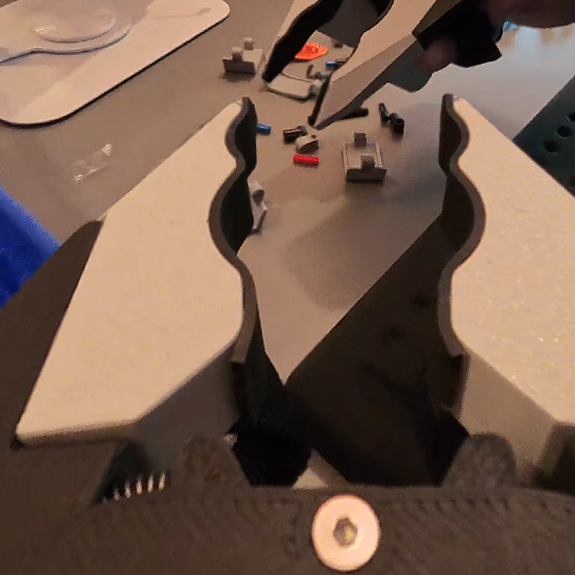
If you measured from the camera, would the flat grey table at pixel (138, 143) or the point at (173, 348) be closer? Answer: the point at (173, 348)
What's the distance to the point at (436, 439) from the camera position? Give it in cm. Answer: 21.3 centimetres
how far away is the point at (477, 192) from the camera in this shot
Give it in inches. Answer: 3.7 inches
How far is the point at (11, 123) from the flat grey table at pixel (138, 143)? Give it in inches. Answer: 3.4 inches
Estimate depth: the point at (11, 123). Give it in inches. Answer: 14.2 inches
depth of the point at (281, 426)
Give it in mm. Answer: 233 millimetres
